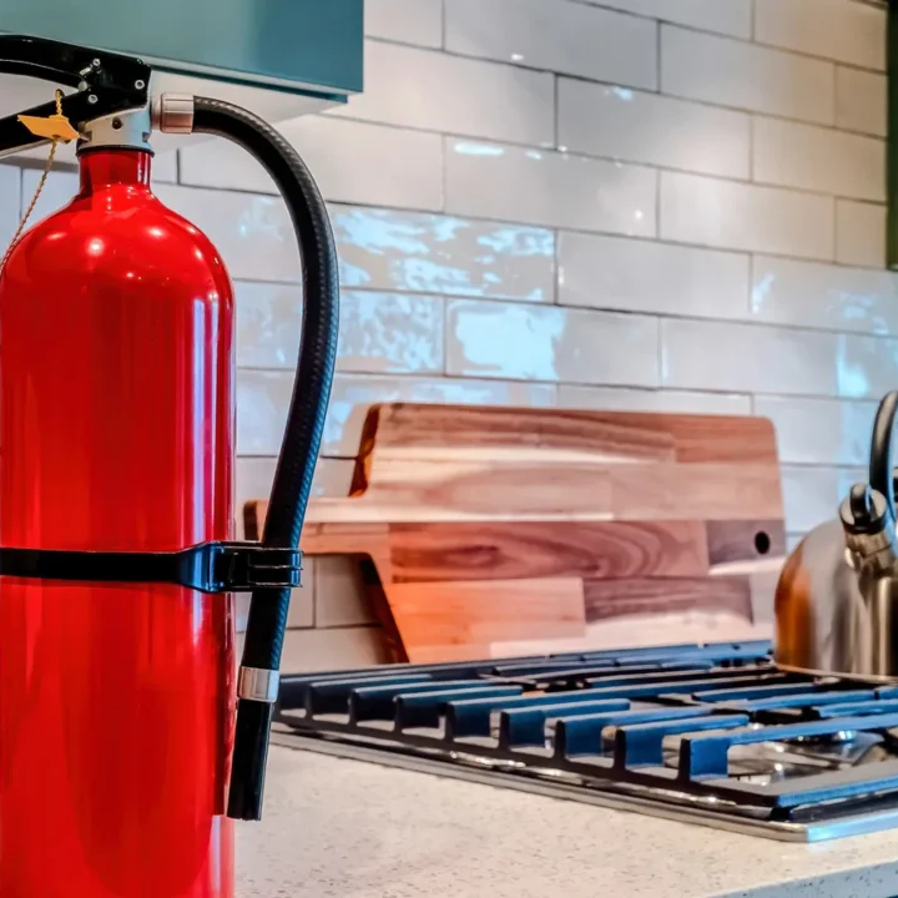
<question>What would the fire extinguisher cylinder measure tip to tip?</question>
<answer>0.387 m</answer>
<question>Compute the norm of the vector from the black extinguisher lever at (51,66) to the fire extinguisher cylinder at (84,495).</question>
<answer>0.210 m</answer>
